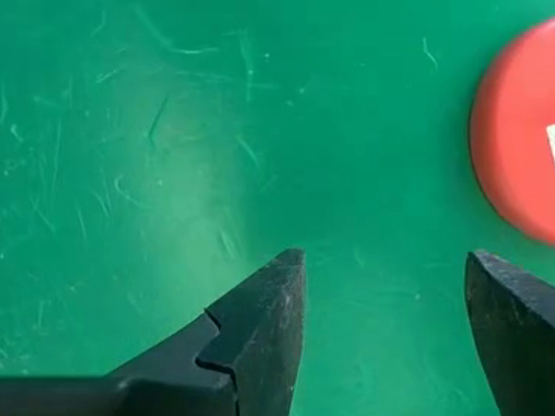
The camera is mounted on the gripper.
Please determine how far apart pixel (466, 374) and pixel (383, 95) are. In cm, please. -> About 18.4 centimetres.
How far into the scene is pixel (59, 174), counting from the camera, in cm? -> About 30.2 centimetres.
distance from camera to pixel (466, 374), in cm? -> About 30.0 centimetres.
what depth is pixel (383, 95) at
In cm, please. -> About 29.4 centimetres.
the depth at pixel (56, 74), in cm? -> About 29.9 centimetres.
